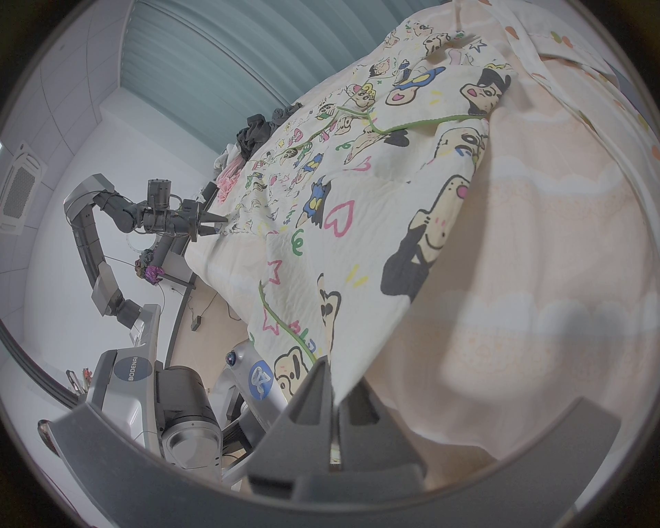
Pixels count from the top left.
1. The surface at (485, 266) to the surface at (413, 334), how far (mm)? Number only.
47
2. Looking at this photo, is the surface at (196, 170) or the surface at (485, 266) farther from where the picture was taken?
surface at (196, 170)
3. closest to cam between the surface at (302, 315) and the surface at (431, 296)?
surface at (431, 296)
